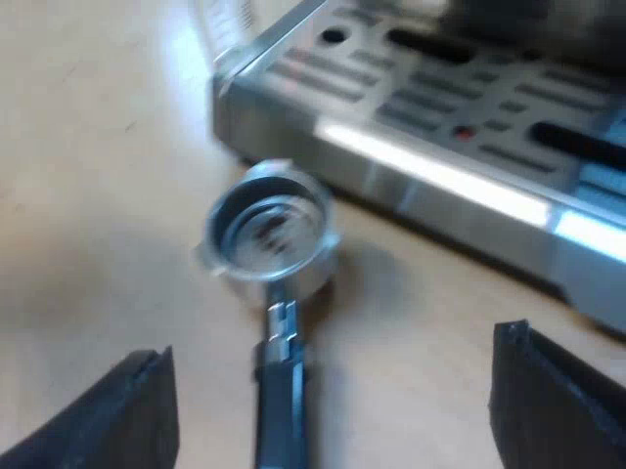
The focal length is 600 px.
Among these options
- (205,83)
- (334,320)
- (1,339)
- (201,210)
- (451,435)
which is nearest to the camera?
(451,435)

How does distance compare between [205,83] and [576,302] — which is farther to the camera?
[205,83]

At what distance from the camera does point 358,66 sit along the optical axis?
346mm

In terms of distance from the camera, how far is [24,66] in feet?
1.65

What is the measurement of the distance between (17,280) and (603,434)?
0.36 m

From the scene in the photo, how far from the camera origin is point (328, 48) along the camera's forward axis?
1.185 feet

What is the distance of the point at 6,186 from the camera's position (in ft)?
1.35

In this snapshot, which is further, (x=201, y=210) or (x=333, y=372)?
(x=201, y=210)

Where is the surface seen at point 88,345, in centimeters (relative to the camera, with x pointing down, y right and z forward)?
(5.4, -12.5, 32.3)

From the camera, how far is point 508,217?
0.902ft

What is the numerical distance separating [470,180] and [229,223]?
117 millimetres

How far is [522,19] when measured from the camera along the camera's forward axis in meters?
0.35

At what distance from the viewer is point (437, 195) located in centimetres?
29.4

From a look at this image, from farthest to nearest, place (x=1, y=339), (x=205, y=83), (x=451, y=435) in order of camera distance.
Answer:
(x=205, y=83), (x=1, y=339), (x=451, y=435)

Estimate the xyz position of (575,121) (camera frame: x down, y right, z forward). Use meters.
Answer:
(-0.061, 0.125, 0.296)

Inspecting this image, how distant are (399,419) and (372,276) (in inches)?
3.20

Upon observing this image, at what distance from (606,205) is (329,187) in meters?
0.16

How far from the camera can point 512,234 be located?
278mm

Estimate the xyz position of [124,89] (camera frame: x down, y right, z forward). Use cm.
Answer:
(-12.0, -15.2, 46.4)

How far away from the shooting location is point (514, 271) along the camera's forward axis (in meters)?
0.31

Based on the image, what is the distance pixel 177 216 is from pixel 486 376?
8.14 inches

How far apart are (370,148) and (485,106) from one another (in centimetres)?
6.3

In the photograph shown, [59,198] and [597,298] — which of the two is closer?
[597,298]
